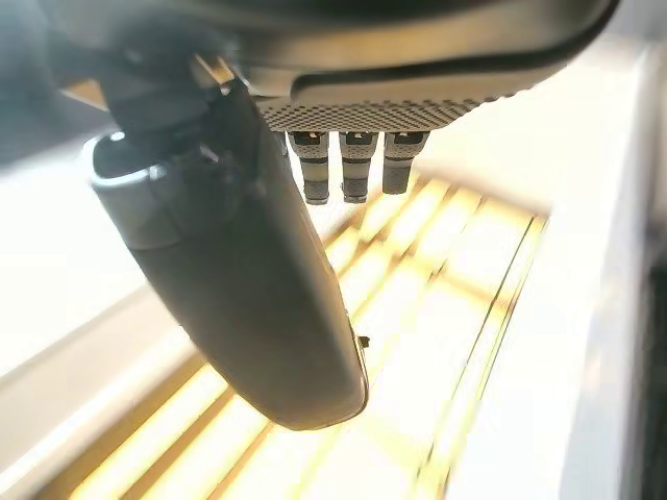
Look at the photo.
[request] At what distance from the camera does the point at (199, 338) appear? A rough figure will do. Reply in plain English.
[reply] Depth: 0.07 m.
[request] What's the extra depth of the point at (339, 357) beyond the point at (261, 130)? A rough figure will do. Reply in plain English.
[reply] Something like 0.03 m.
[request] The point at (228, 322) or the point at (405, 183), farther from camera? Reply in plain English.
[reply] The point at (405, 183) is the more distant one.
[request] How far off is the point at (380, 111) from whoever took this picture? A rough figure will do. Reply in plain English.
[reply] About 0.08 m from the camera.
